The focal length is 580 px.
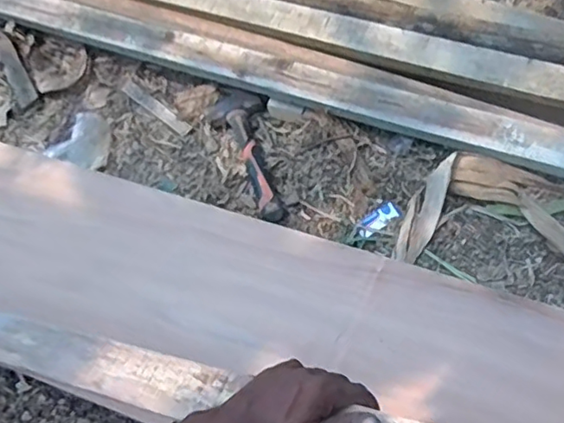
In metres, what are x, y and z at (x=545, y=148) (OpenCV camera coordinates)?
(0.395, -0.097, 0.821)

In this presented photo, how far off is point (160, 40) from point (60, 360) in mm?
648

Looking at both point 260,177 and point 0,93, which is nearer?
point 260,177

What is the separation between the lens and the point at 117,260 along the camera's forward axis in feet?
3.240

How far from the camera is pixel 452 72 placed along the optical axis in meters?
0.923

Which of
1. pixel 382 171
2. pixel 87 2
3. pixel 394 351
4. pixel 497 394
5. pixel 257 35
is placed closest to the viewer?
pixel 497 394

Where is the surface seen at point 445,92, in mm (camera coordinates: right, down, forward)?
(276, -199, 959)

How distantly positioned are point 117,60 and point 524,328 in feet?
3.072

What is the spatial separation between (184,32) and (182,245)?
0.405 m

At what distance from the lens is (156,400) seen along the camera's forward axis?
0.583 m

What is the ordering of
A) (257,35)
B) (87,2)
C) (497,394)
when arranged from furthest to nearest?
(87,2)
(257,35)
(497,394)

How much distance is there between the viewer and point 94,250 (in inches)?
40.16

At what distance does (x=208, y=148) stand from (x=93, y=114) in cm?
25.1

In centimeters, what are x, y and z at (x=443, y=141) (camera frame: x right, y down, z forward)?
(26.1, -11.3, 91.3)

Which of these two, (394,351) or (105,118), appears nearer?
(394,351)

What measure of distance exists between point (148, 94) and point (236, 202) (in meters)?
0.315

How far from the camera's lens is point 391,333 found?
768 millimetres

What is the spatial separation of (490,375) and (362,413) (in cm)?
32.7

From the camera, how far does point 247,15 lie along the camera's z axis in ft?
3.617

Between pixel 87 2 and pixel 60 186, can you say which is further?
pixel 87 2

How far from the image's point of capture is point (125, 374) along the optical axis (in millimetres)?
619

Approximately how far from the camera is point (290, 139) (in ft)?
3.446

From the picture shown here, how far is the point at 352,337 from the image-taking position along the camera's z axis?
2.572ft
